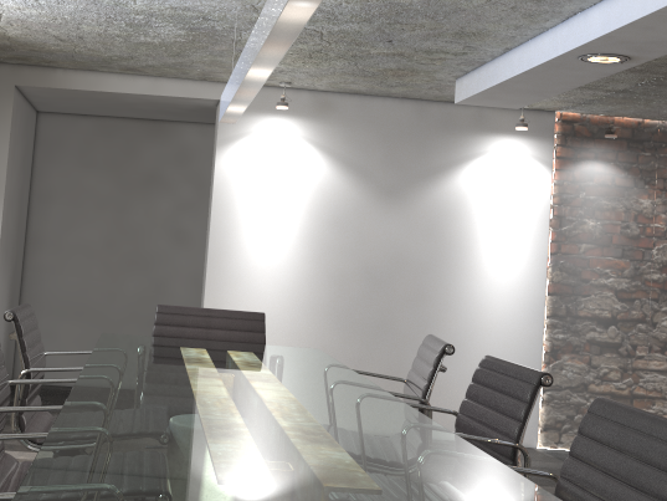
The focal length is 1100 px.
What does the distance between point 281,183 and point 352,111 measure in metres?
0.65

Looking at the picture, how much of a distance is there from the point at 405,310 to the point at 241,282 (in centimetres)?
106

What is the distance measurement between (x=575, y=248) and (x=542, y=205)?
0.53 m

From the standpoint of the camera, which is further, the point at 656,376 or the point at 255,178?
the point at 255,178

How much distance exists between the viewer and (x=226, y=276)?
6.91 meters

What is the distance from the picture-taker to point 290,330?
6.98m

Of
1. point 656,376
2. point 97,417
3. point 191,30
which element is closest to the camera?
point 97,417

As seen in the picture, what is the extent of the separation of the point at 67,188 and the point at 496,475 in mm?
6408

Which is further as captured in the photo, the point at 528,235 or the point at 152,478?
the point at 528,235

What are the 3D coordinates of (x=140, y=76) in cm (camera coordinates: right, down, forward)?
(-121, -109, 682)

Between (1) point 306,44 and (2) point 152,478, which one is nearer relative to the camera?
(2) point 152,478

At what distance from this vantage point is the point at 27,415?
3701 millimetres

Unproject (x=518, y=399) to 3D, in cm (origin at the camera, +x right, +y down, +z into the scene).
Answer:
(49, 40, 306)

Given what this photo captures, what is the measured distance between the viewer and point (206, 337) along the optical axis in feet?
15.4

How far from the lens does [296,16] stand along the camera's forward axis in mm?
2461

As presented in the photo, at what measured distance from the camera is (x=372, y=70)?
611 cm

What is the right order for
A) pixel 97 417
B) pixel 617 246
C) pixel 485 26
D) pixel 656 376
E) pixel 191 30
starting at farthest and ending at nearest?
pixel 617 246
pixel 656 376
pixel 191 30
pixel 485 26
pixel 97 417

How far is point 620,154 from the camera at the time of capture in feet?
20.5

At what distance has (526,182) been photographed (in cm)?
723

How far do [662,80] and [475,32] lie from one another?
4.30 ft

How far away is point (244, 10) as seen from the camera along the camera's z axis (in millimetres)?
4791

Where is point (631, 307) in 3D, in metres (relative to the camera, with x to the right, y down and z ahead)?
(1.55, 0.29, 6.00)

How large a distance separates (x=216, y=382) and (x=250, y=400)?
356 mm
